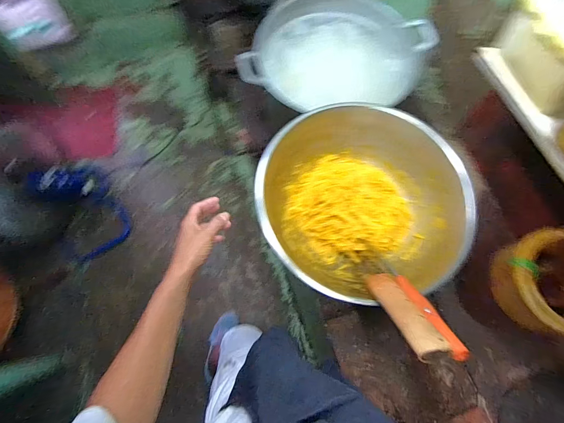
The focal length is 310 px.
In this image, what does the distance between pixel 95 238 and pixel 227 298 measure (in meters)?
0.660

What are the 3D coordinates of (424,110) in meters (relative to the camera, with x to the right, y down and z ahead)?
(0.474, -0.335, 1.040)

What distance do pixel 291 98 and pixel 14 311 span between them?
115.5 cm

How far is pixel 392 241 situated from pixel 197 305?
93.3 centimetres

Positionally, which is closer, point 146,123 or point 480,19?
point 480,19

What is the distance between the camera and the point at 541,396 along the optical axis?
699 millimetres

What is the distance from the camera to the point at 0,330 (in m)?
1.032

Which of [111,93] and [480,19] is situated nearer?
[480,19]

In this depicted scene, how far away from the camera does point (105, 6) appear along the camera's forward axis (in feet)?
4.877

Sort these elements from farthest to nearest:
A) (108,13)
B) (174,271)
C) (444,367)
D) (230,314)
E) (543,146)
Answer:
(108,13), (230,314), (444,367), (543,146), (174,271)

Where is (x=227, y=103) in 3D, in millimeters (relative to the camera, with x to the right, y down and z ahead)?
(-276, -543, 1572)

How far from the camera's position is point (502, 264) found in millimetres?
640

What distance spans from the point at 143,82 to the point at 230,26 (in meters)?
0.559

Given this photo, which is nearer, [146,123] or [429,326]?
[429,326]

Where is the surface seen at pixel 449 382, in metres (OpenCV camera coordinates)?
(0.383, 0.394, 0.718)

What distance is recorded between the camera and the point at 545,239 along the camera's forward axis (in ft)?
2.000

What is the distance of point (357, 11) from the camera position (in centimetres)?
95.1

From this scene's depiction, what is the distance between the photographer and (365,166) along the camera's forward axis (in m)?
0.827

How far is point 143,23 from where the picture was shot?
156.9 centimetres

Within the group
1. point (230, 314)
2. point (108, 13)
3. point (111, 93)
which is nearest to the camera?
point (230, 314)

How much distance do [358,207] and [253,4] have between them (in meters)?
1.258

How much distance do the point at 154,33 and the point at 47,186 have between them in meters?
0.939

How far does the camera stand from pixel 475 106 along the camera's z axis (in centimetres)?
92.7
